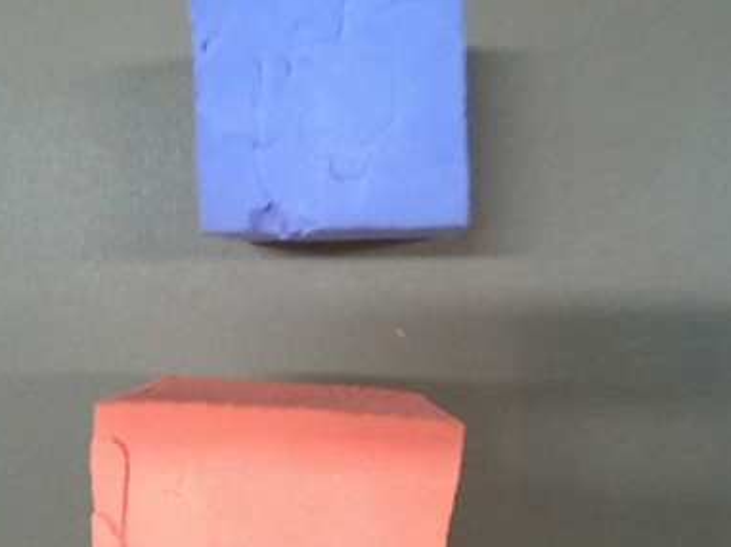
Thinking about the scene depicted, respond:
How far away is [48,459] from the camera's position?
23.1 centimetres

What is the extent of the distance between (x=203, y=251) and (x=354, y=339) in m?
0.054

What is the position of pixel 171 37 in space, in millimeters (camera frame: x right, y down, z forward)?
(-60, -72, 229)

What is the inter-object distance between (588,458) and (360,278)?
0.089m

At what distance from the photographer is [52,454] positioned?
23.1 cm

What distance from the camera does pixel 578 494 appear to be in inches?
8.99

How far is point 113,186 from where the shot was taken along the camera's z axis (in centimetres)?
23.0

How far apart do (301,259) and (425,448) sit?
0.124 meters

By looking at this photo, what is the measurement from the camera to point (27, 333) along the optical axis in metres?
0.231

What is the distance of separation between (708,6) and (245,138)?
0.146 m

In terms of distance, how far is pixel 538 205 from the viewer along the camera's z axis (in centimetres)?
22.8

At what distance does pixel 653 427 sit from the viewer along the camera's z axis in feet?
0.748

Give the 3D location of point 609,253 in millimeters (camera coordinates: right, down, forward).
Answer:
(73, -6, 228)

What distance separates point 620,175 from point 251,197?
0.117 metres

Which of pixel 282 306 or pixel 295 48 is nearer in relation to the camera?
pixel 295 48

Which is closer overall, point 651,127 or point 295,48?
point 295,48

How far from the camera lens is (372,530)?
11.3 centimetres

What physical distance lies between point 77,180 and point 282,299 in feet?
0.245

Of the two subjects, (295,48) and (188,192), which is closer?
(295,48)

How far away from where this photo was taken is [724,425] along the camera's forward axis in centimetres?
22.8

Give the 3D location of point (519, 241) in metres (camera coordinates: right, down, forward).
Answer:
(0.046, -0.009, 0.228)
